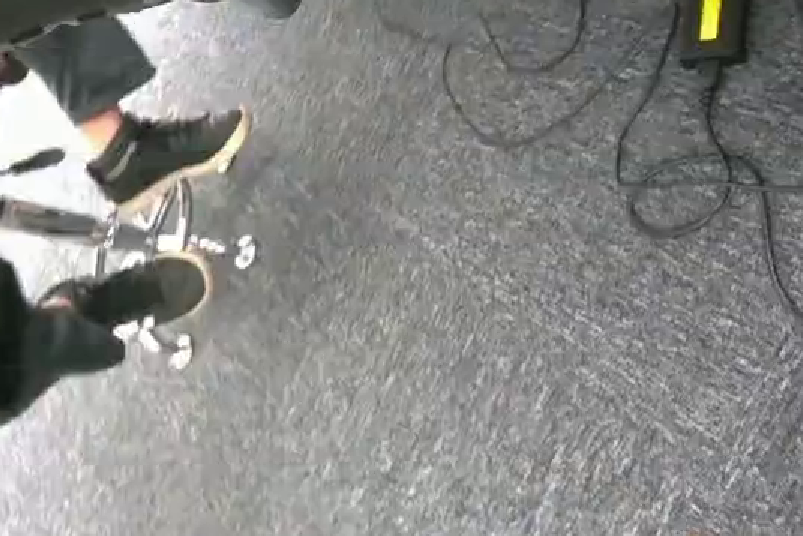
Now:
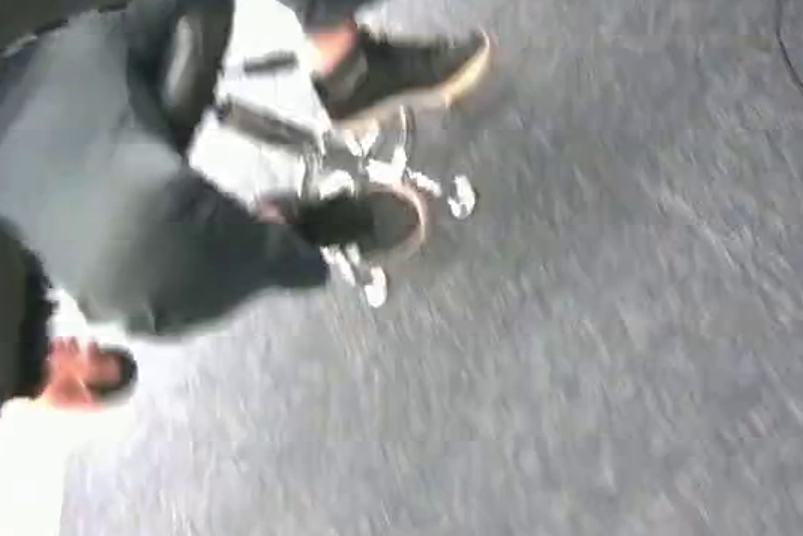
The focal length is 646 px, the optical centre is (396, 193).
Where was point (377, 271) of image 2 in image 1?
[183, 336]
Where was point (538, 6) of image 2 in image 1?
[283, 78]
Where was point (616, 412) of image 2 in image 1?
[385, 405]
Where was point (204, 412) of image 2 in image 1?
[29, 524]
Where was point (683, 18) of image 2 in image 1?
[390, 74]
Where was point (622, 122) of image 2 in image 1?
[358, 165]
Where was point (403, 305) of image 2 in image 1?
[207, 361]
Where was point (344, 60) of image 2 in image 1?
[115, 145]
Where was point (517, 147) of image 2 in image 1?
[282, 200]
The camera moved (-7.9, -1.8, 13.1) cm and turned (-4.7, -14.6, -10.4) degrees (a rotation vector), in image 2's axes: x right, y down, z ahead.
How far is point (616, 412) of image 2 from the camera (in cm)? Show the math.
Match in image 1: (385, 405)
Lens distortion: small
With the camera's turn undone = (385, 405) rotated by (4.7, 14.6, 10.4) degrees = (516, 361)
Disparity in x = 516 − 616 = -100 px
Pixels from centre = 516 − 396 = 120 px
Depth = (focal length × move right − pixels from centre × move ahead) / disparity = (646 × (-7.9) − 120 × 13.1) / (-100) = (-5103.4 − 1572) / (-100) = -6675.4 / (-100) = 66.8 cm
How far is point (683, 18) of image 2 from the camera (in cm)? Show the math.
Match in image 1: (390, 74)
Lens distortion: small
With the camera's turn undone = (390, 74) rotated by (4.7, 14.6, 10.4) degrees = (587, 29)
Disparity in x = 587 − 683 = -96 px
Pixels from centre = 587 − 396 = 191 px
Depth = (focal length × move right − pixels from centre × move ahead) / disparity = (646 × (-7.9) − 191 × 13.1) / (-96) = (-5103.4 − 2502.1) / (-96) = -7605.5 / (-96) = 79.2 cm
